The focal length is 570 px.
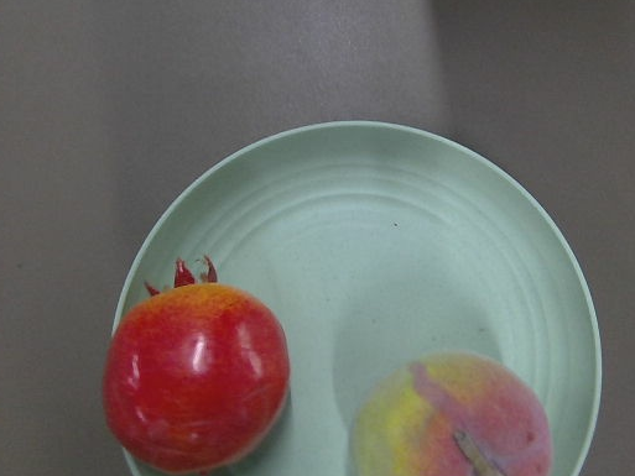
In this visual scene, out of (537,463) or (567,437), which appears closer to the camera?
(537,463)

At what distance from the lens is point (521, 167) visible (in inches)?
11.94

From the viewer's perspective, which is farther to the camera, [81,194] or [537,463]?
[81,194]

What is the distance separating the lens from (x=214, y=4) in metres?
0.315

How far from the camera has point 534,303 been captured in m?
0.278

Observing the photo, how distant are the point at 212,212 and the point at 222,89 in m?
0.073

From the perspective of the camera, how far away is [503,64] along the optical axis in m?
0.311

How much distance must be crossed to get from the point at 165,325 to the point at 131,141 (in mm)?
113

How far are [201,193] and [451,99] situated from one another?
144 millimetres

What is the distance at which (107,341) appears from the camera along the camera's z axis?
0.951ft

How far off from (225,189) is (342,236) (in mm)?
63

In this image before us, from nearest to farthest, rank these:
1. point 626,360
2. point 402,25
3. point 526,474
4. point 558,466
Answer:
1. point 526,474
2. point 558,466
3. point 626,360
4. point 402,25

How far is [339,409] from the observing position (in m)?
0.280

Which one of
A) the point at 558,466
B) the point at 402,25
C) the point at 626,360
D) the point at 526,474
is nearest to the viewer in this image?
the point at 526,474

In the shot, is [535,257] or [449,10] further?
[449,10]

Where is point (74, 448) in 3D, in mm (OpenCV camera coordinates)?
(-118, 102, 283)

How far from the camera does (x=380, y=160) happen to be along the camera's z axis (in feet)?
0.936

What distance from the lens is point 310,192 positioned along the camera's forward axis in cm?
28.8

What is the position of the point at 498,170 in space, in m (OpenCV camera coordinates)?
(0.089, -0.033, 0.276)

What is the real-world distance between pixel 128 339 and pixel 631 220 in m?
0.260

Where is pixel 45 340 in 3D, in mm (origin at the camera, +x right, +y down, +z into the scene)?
(-135, 51, 290)

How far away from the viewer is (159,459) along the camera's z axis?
0.779 ft

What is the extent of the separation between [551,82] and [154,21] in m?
0.221
